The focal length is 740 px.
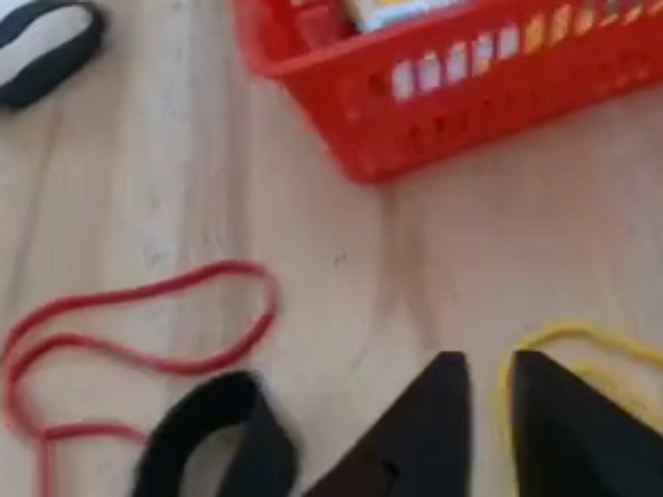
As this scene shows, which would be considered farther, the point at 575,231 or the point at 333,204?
the point at 333,204

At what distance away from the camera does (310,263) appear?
0.206 meters

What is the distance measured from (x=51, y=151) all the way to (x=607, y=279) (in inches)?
7.44

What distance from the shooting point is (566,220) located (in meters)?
0.193

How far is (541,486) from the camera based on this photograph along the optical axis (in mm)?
84

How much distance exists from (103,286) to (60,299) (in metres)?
0.012

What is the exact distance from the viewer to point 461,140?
0.209m

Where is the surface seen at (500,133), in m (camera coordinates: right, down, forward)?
(0.050, -0.034, 0.212)

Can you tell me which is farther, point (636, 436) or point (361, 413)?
point (361, 413)

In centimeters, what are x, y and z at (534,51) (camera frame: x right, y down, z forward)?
(5.2, -5.1, 18.5)

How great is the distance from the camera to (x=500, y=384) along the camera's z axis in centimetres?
17.0

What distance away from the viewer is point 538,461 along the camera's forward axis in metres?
0.084

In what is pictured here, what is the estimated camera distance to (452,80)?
0.608 feet

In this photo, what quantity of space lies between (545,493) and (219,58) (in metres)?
0.223

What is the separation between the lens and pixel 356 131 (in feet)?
0.627

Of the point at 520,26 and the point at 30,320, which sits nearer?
the point at 520,26

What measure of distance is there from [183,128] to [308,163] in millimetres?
50
